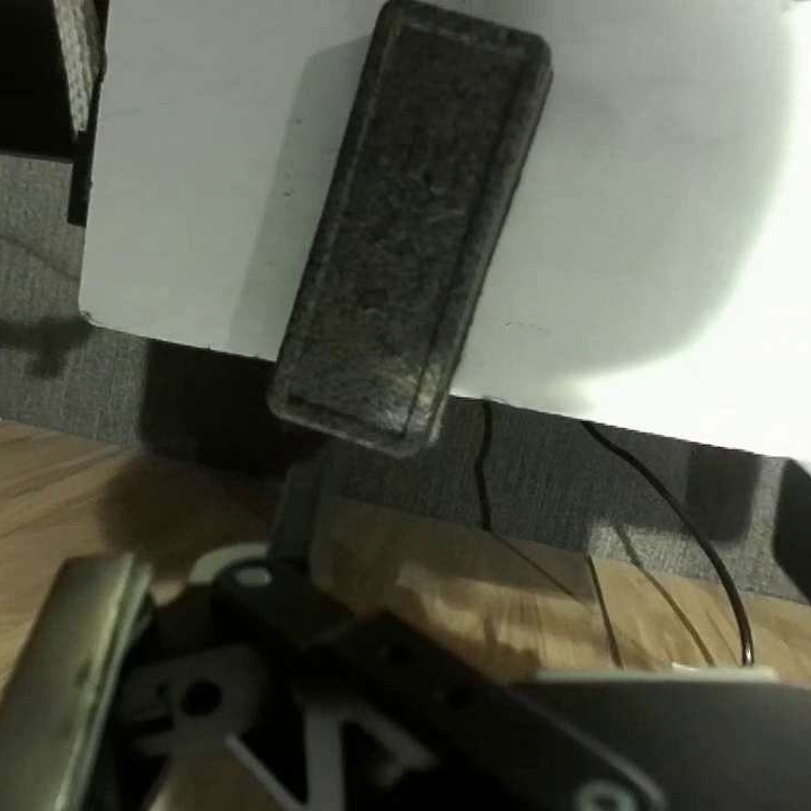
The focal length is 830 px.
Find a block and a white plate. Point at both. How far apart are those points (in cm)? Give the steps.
Block: pixel (411, 226), depth ~ 24.7 cm
White plate: pixel (670, 148), depth ~ 25.7 cm
Difference across the image ~ 8.5 cm
Depth difference = 25.7 - 24.7 = 1.0 cm
Total distance = sqrt(difference across the image**2 + depth difference**2) = sqrt(8.5**2 + 1.0**2) = 8.6 cm
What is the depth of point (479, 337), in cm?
27.1
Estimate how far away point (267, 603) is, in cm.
10.7
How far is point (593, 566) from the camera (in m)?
1.143
